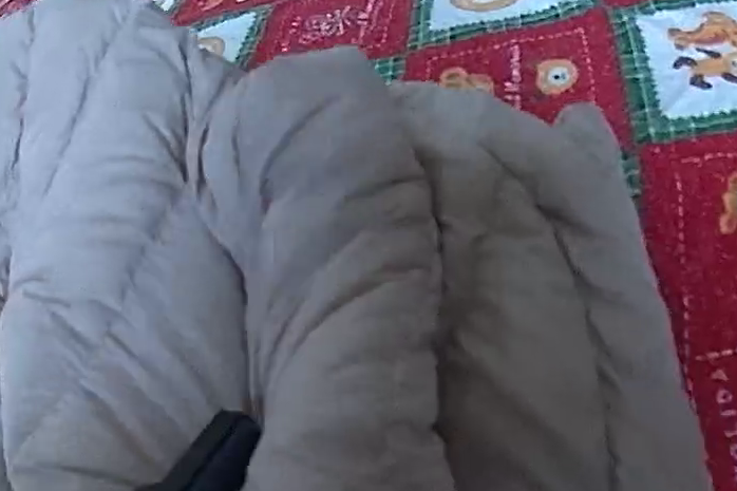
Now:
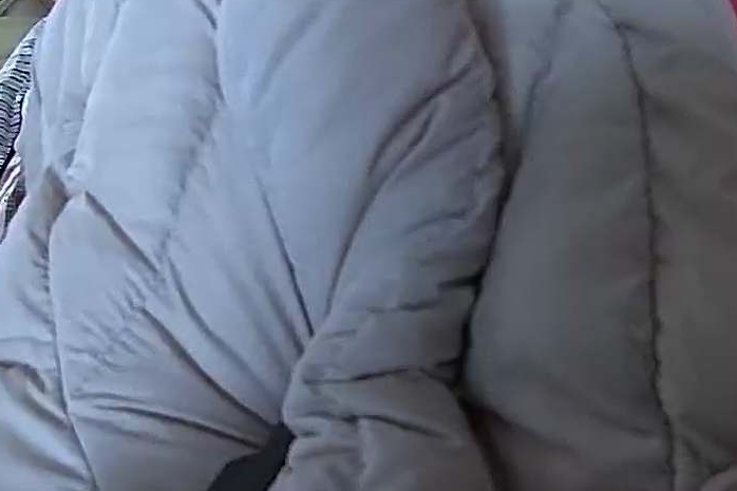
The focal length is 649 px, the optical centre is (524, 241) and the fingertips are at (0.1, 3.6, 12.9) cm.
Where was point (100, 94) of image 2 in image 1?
[59, 195]
